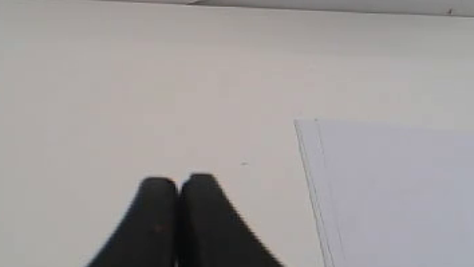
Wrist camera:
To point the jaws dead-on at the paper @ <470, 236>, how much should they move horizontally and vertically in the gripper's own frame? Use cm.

17.9cm right; 16.3cm down.

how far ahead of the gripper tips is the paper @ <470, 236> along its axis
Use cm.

24.3cm.

